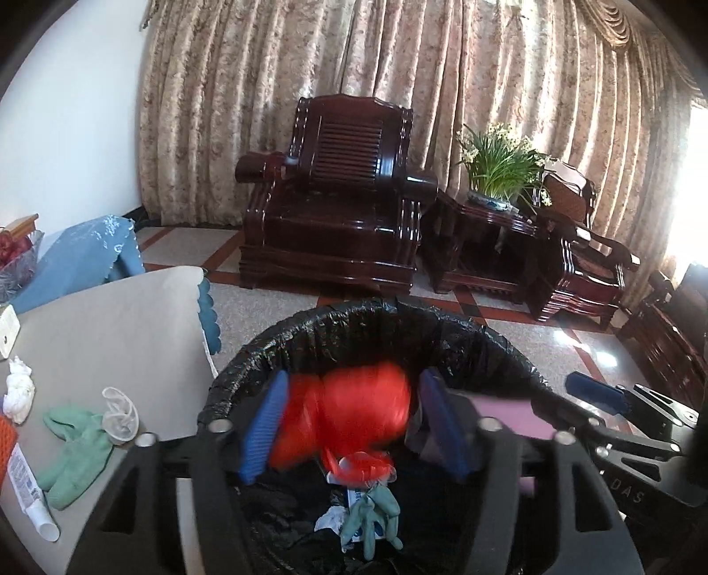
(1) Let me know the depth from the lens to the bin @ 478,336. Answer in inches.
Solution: About 11.6 in
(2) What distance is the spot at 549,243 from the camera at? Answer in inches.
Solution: About 48.4 in
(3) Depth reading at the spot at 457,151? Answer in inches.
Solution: About 58.7 in
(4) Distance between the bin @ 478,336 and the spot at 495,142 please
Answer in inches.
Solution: About 46.4 in
